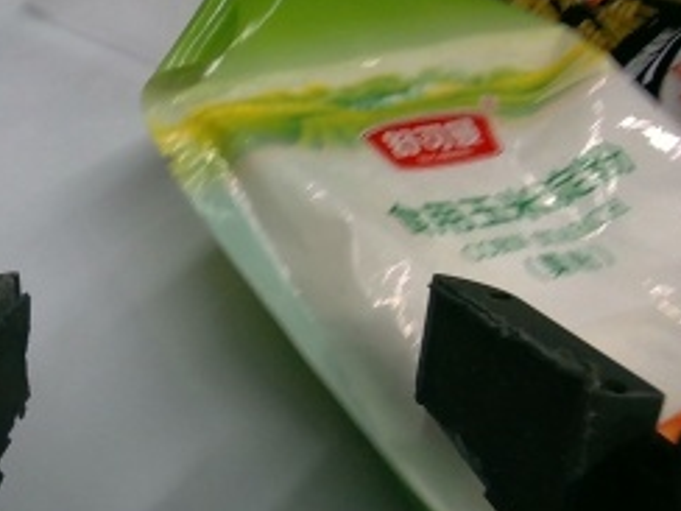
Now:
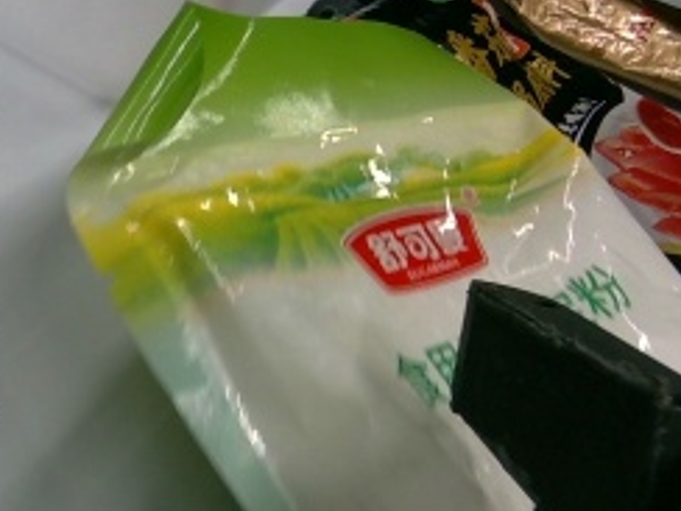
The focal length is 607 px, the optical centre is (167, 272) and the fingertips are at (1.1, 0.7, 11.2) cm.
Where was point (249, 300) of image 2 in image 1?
[269, 162]
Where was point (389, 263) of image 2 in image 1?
[402, 150]
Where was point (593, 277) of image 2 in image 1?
[599, 152]
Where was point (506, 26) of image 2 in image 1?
out of view
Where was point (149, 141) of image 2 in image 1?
[201, 67]
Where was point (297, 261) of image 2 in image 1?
[316, 145]
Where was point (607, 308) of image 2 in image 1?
[608, 173]
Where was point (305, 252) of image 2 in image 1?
[324, 141]
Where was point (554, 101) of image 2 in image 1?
[634, 35]
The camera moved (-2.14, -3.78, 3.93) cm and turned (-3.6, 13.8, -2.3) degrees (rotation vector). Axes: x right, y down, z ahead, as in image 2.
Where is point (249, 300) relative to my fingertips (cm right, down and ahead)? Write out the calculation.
Match in image 1: (269, 162)
Lens distortion: small
Without the rotation = (269, 162) rotated by (3.6, -13.8, 2.3) degrees = (127, 125)
Disparity in y = 125 − 300 = -175 px
Pixels from centre = 125 − 272 = -147 px
Depth = (focal length × move down − pixels from centre × move ahead) / disparity = (607 × (-3.78) − (-147) × 3.93) / (-175) = (-2294.46 − (-577.71)) / (-175) = -1716.75 / (-175) = 9.8 cm
Right of the camera = (x − centre x) × depth / focal length = (249 − 167) × 9.8 / 607 = 1.3 cm
Down from the camera = (y − centre y) × depth / focal length = (300 − 272) × 9.8 / 607 = 0.5 cm
From the fingertips = (right, down, depth) − fingertips = (1.3, 0.5, 9.8) − (1.1, 0.7, 11.2) = (0.2, -0.2, -1.4) cm
Between the fingers? yes
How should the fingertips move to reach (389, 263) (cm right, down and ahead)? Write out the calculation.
Match in image 1: (402, 150)
Lens distortion: small
Without the rotation = (402, 150) rotated by (3.6, -13.8, 2.3) degrees = (253, 125)
Disparity in y = 125 − 263 = -138 px
Pixels from centre = 125 − 272 = -147 px
Depth = (focal length × move down − pixels from centre × move ahead) / disparity = (607 × (-3.78) − (-147) × 3.93) / (-138) = (-2294.46 − (-577.71)) / (-138) = -1716.75 / (-138) = 12.4 cm
Right of the camera = (x − centre x) × depth / focal length = (389 − 167) × 12.4 / 607 = 4.5 cm
Down from the camera = (y − centre y) × depth / focal length = (263 − 272) × 12.4 / 607 = -0.2 cm
From the fingertips = (right, down, depth) − fingertips = (4.5, -0.2, 12.4) − (1.1, 0.7, 11.2) = (3.4, -0.9, 1.2) cm
Between the fingers? maybe
